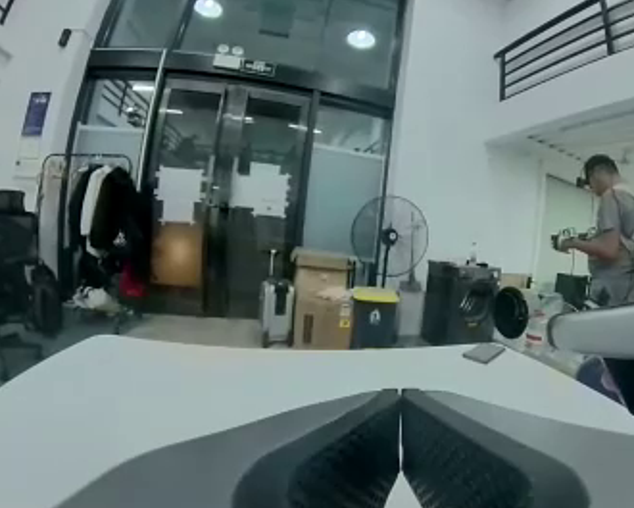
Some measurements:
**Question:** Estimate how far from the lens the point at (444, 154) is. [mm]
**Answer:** I'd say 2977 mm.

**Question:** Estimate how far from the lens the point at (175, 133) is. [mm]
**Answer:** I'd say 2900 mm.

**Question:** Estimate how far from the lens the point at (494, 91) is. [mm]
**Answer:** I'd say 2953 mm.

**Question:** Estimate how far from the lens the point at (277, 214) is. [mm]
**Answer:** I'd say 3133 mm.

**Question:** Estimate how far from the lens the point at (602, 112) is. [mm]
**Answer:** I'd say 1599 mm.

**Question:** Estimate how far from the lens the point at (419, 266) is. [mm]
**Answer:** I'd say 2998 mm.

